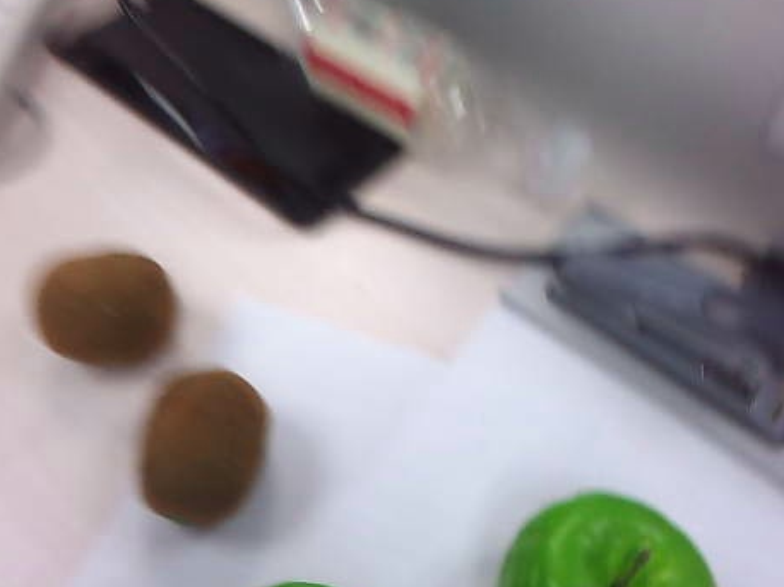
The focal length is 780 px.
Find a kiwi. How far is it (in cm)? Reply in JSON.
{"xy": [204, 440], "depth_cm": 33.7}
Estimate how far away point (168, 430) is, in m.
0.340
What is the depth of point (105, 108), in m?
0.532
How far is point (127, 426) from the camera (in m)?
0.396
